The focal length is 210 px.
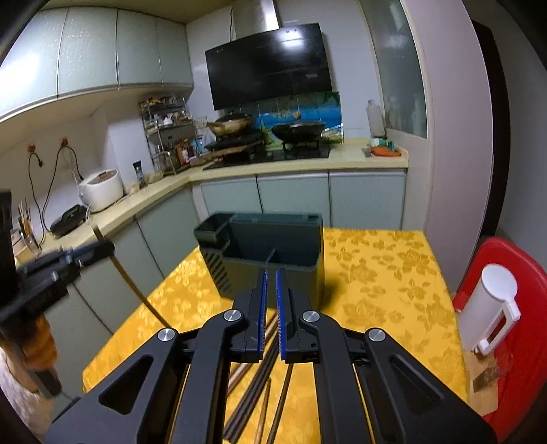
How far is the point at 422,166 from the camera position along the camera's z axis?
24.59 inches

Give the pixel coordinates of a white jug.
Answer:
[489,307]

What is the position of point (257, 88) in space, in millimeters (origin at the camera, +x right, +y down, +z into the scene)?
(-95, -908, 1199)

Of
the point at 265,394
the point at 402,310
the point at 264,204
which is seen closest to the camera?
the point at 265,394

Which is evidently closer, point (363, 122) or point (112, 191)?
point (112, 191)

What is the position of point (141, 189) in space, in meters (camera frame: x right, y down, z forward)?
(-0.833, -0.227, 1.153)

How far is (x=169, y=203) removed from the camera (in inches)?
41.10

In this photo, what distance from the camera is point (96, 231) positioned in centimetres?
14.4

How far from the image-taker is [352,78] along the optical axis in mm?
1090

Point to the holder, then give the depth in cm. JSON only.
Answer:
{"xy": [263, 252], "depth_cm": 36.4}

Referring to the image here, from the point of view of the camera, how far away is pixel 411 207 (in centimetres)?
78.5

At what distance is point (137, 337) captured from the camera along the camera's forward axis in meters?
0.324

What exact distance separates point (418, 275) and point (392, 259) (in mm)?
77

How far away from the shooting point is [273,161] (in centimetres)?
106.1

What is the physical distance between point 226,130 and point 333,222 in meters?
0.817

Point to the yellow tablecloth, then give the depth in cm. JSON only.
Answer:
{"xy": [376, 283], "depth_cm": 37.4}

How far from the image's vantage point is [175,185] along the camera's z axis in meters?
1.071

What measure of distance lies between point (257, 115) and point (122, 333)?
1524mm

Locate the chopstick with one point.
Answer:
(136, 290)

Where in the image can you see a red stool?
[516,271]

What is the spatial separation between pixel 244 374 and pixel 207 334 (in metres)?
0.267
